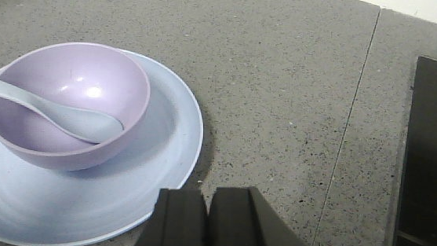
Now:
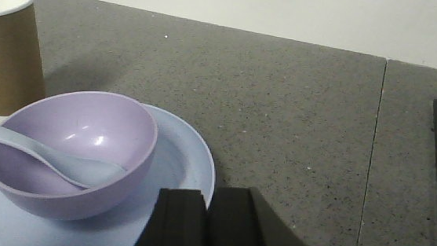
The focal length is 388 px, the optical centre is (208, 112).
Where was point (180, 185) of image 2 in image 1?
[170, 138]
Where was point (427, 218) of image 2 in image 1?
[392, 175]
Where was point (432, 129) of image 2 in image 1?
[412, 87]
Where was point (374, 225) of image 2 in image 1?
[343, 181]
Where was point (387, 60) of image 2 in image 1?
[380, 9]
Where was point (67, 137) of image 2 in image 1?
[61, 88]
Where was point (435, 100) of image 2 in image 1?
[420, 57]
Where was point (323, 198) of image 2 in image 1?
[301, 153]
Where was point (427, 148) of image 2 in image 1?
[403, 106]
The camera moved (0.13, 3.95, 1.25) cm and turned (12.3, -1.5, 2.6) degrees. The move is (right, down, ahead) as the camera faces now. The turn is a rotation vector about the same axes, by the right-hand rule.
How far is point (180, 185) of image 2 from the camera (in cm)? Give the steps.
Same point in image 1: (170, 138)
Lens distortion: small
Corrected for the turn = (170, 138) rotated by (-12.3, 1.5, -2.6) degrees = (182, 226)
Shift in y = 226 - 185 = 41 px
Pixels from centre = 226 - 112 = 114 px
Depth = (focal length * move down - pixels from centre * move ahead) / shift = (388 * 3.95 - 114 * 1.25) / 41 = (1532.6 - 142.5) / 41 = 1390.1 / 41 = 33.9 cm
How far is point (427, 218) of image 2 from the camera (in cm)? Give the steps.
Same point in image 1: (392, 175)
Lens distortion: small
Corrected for the turn = (392, 175) rotated by (-12.3, 1.5, -2.6) degrees = (421, 257)
Shift in y = 257 - 218 = 39 px
Pixels from centre = 257 - 112 = 145 px
Depth = (focal length * move down - pixels from centre * move ahead) / shift = (388 * 3.95 - 145 * 1.25) / 39 = (1532.6 - 181.25) / 39 = 1351.35 / 39 = 34.6 cm
